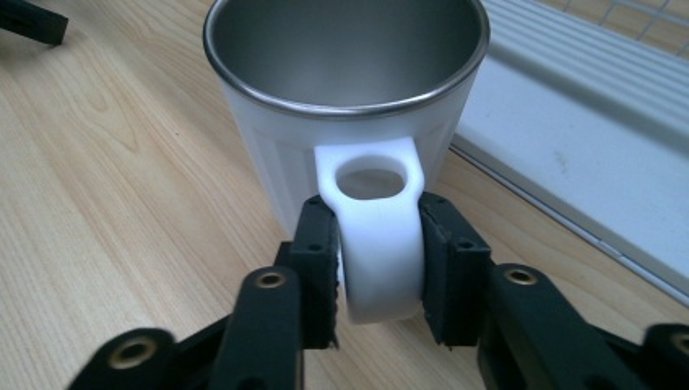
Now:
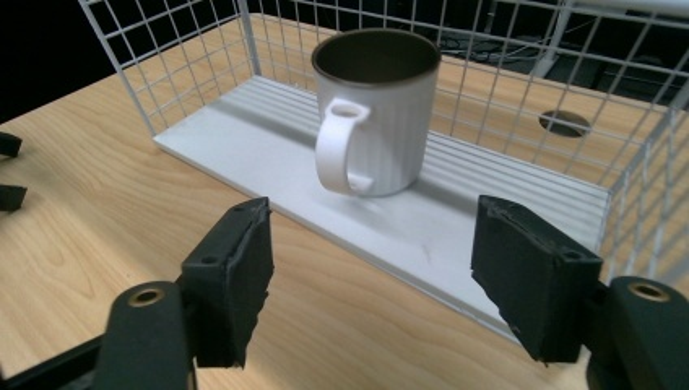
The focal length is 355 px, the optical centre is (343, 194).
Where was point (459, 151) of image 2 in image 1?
[609, 46]
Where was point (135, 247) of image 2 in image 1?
[187, 104]
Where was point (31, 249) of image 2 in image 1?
[72, 89]
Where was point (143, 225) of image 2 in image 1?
[197, 81]
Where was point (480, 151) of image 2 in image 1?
[640, 50]
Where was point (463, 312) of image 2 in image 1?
[601, 244]
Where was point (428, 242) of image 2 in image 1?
[562, 150]
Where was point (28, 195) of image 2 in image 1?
[70, 31]
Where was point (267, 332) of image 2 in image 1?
hidden
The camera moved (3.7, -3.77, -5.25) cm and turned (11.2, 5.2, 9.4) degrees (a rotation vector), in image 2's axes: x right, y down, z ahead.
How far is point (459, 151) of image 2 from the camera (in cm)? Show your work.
Same point in image 1: (609, 46)
Lens distortion: small
Without the rotation = (609, 46) rotated by (-11.2, -5.2, -9.4) degrees = (528, 94)
Parallax in x = 528 - 459 = 69 px
Pixels from centre = 528 - 343 = 185 px
Depth = (focal length × move right - pixels from centre × move ahead) / parallax = (355 × 3.7 - 185 × (-5.25)) / 69 = (1313.5 - (-971.25)) / 69 = 2284.75 / 69 = 33.1 cm
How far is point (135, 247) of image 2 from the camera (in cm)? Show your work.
Same point in image 1: (187, 104)
Lens distortion: small
Without the rotation = (187, 104) rotated by (-11.2, -5.2, -9.4) degrees = (144, 202)
Parallax in y = 202 - 247 = -45 px
Pixels from centre = 202 - 194 = 8 px
Depth = (focal length × move down - pixels from centre × move ahead) / parallax = (355 × (-3.77) - 8 × (-5.25)) / (-45) = (-1338.35 - (-42)) / (-45) = -1296.35 / (-45) = 28.8 cm
